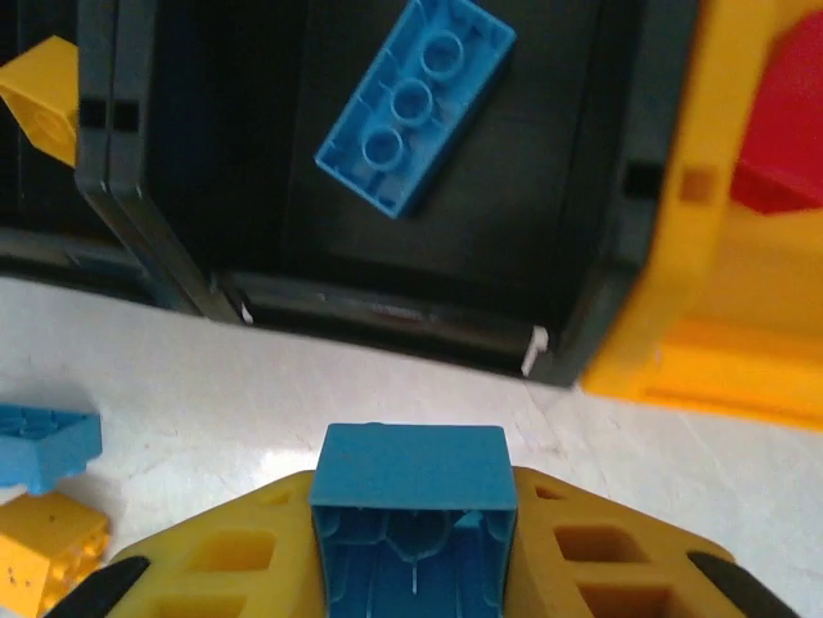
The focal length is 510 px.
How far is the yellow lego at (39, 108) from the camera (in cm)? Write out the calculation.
Actual span ≈ 3.8 cm
Edge pixels: (39, 44), (39, 149)
Span in pixels = 149 - 44 = 105 px
Depth = focal length · actual span / span in pixels = 510 · 3.8 / 105 = 18.5 cm
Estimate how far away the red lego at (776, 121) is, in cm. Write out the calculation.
Actual span ≈ 4.5 cm
Edge pixels: (776, 43), (776, 211)
Span in pixels = 211 - 43 = 168 px
Depth = focal length · actual span / span in pixels = 510 · 4.5 / 168 = 13.7 cm
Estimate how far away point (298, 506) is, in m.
0.08
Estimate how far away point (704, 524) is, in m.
0.18
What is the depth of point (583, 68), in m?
0.16
